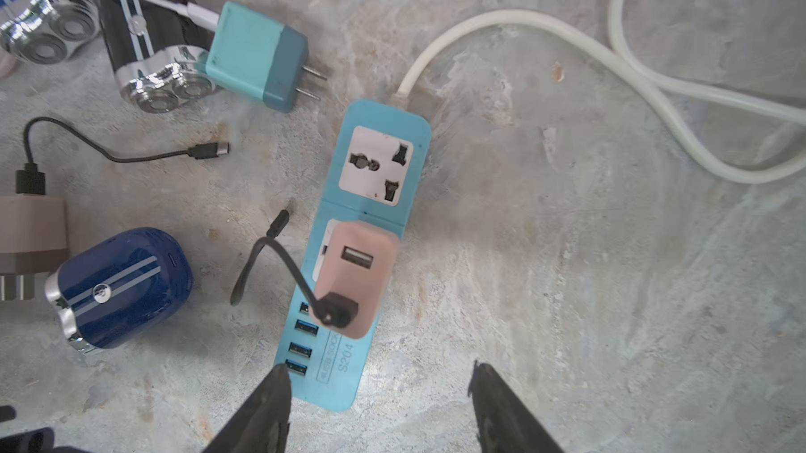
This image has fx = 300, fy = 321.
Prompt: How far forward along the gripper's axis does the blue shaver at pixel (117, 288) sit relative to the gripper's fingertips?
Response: 7.0 centimetres.

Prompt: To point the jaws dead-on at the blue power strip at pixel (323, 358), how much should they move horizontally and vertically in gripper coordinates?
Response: Left 3.3 centimetres / down 5.7 centimetres.

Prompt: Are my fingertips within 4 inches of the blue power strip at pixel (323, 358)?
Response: Yes.

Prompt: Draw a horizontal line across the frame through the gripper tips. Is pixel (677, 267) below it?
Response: No.

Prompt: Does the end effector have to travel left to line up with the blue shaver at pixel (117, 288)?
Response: Yes.

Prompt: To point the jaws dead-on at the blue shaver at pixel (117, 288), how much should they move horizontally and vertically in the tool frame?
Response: Left 15.1 centimetres / down 2.8 centimetres.

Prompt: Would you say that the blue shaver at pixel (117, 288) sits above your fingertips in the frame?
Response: Yes.

